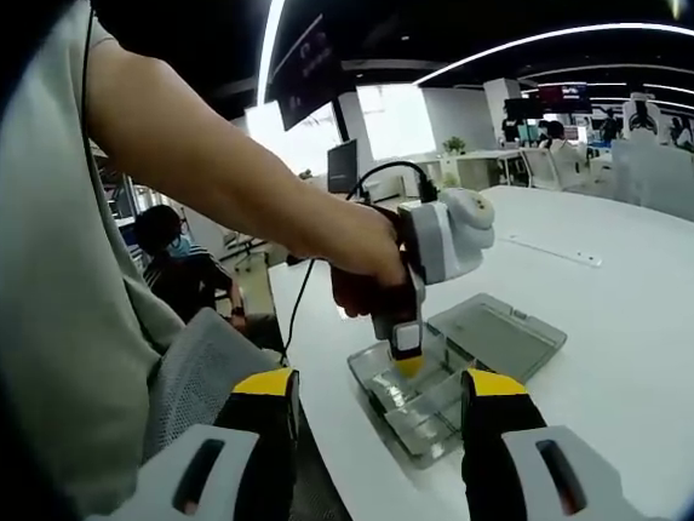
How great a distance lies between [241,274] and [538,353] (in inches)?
149.44

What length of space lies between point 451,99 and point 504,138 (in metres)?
2.01

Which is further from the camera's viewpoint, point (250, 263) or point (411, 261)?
point (250, 263)

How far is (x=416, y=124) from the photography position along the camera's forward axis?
15.679ft

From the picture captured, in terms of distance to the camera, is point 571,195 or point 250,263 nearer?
point 571,195

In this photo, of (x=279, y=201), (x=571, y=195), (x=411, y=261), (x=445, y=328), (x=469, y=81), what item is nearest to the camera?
(x=279, y=201)

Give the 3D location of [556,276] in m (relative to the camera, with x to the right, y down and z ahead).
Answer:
(0.393, 0.033, 0.363)

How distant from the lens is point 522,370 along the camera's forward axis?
220 mm

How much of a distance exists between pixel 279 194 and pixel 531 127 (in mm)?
4089

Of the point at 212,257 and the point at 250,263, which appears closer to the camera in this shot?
the point at 212,257

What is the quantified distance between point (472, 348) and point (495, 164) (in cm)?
444.8

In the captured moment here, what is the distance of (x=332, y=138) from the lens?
423.3 centimetres

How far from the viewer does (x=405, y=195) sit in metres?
5.08

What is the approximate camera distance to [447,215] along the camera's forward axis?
0.625ft

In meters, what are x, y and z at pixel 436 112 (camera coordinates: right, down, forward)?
(1.933, -3.340, 4.764)

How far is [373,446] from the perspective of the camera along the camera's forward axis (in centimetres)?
22.1

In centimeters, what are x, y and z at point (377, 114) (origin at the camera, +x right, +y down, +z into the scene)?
(56.4, -300.8, 462.3)

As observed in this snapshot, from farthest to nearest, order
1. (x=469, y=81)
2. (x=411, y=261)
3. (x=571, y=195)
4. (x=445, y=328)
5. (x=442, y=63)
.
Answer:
(x=469, y=81), (x=442, y=63), (x=571, y=195), (x=445, y=328), (x=411, y=261)

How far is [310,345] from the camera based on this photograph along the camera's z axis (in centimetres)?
42.1

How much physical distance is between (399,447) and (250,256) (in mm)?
4216

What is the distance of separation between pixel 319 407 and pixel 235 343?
0.469ft

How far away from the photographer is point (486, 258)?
517 mm

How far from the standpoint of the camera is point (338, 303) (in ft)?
0.83
